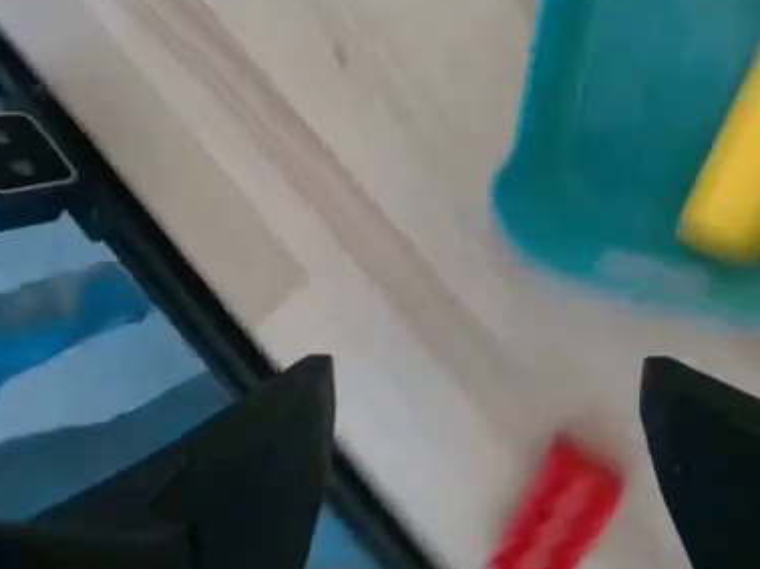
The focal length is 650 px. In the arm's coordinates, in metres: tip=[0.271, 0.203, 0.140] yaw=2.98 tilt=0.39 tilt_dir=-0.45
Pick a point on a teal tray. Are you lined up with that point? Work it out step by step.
Teal tray: pixel (660, 5)
Spot straight below the gripper: (605, 231)
Offset right in the image ≈ 0.012 m
Offset up in the image ≈ 0.077 m
Image right, in the arm's axes = (cos(yaw), sin(yaw)) = (cos(2.98), sin(2.98)) = (-0.987, 0.161)
Image up, in the arm's axes = (-sin(yaw), cos(yaw)) = (-0.161, -0.987)
Move = offset right × image right + offset up × image up = 0.012 × (-0.987, 0.161) + 0.077 × (-0.161, -0.987) = (-0.024, -0.074) m
New position = tip + move = (0.271, 0.203) + (-0.024, -0.074) = (0.247, 0.129) m
Length of the move = √((-0.024)² + (-0.074)²) = 0.078 m
Lined up (within 0.02 m)? 0.078 ≥ 0.02, so no
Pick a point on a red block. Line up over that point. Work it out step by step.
Red block: pixel (574, 493)
Spot straight below the gripper: (605, 231)
Offset right in the image ≈ -0.004 m
Offset up in the image ≈ -0.106 m
Image right, in the arm's axes = (cos(yaw), sin(yaw)) = (cos(2.98), sin(2.98)) = (-0.987, 0.161)
Image up, in the arm's axes = (-sin(yaw), cos(yaw)) = (-0.161, -0.987)
Move = offset right × image right + offset up × image up = -0.004 × (-0.987, 0.161) + (-0.106) × (-0.161, -0.987) = (0.021, 0.104) m
New position = tip + move = (0.271, 0.203) + (0.021, 0.104) = (0.292, 0.307) m
Length of the move = √(0.021² + 0.104²) = 0.106 m
Lined up already (within 0.02 m)? 0.106 ≥ 0.02, so no
